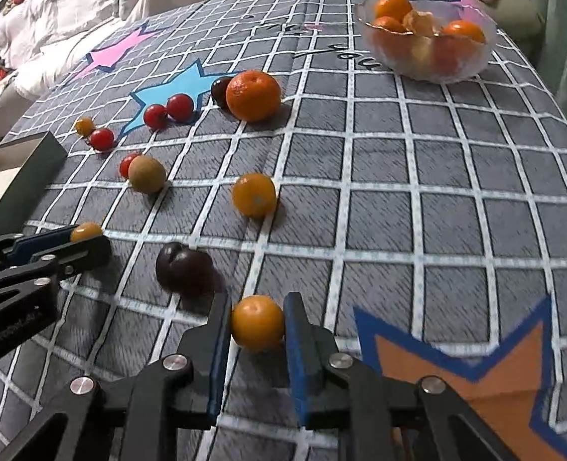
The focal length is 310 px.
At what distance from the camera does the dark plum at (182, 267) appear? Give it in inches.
Around 5 inches
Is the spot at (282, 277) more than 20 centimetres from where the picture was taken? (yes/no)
No
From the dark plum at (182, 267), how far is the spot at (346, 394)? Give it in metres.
Around 0.09 metres
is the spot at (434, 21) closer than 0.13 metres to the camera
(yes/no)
No
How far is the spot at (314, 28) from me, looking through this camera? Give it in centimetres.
Around 29 centimetres
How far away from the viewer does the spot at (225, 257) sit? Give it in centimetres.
Around 15 centimetres
